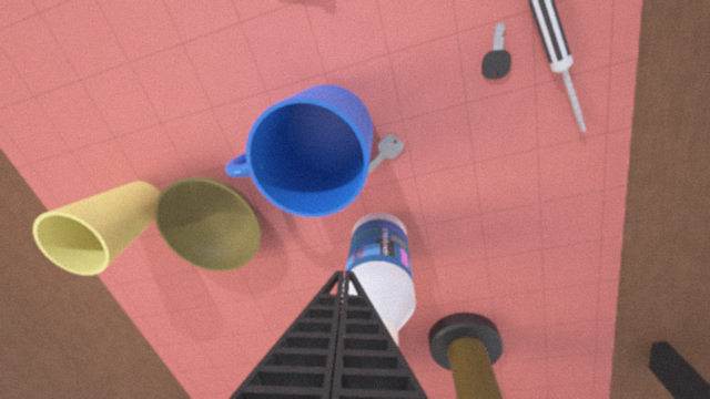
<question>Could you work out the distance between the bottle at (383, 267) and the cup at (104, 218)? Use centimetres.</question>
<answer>Roughly 24.8 centimetres in a straight line.</answer>
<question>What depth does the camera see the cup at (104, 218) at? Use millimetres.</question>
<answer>Its depth is about 272 millimetres.</answer>
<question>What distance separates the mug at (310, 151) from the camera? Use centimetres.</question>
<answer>Close to 30.6 centimetres.</answer>
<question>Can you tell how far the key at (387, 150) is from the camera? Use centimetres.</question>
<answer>I'd say 30.0 centimetres.</answer>
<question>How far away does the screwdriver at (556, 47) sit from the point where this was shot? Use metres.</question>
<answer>Roughly 0.241 metres.</answer>
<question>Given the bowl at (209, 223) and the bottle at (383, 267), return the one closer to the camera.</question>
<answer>I'd say the bottle.</answer>
